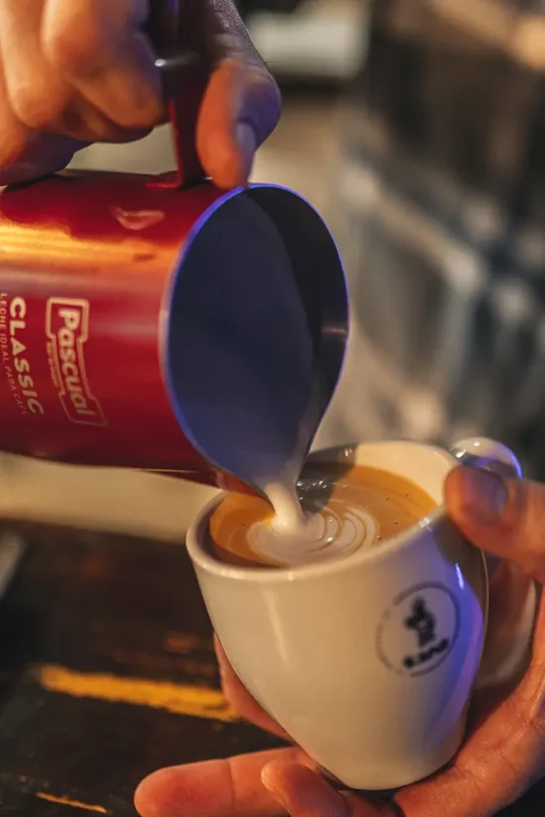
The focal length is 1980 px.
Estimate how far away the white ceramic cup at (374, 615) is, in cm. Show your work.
Edge pixels: (361, 443), (361, 789)
Actual size ~ 9.2 cm
Size in pixels = 789 - 443 = 346 px
Distance = focal length * actual size / size in pixels = 1980 * 9.2 / 346 = 52.6 cm
